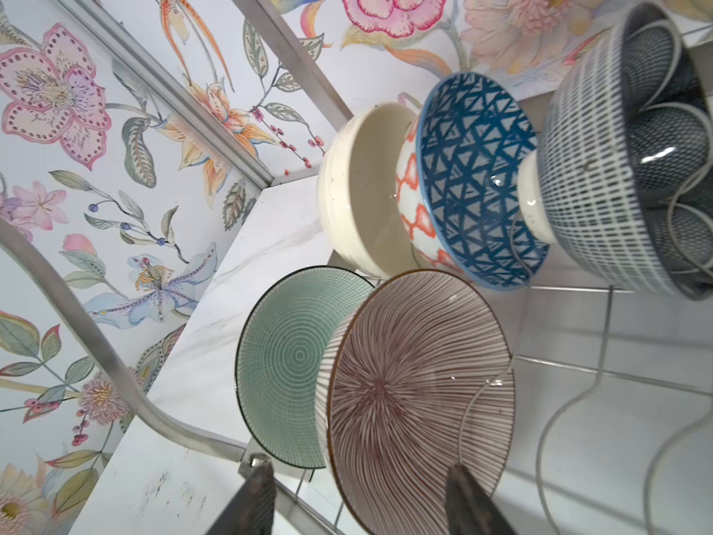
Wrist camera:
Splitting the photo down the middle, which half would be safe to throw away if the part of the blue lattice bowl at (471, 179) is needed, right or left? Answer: left
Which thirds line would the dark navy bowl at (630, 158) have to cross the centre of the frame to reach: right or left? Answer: left
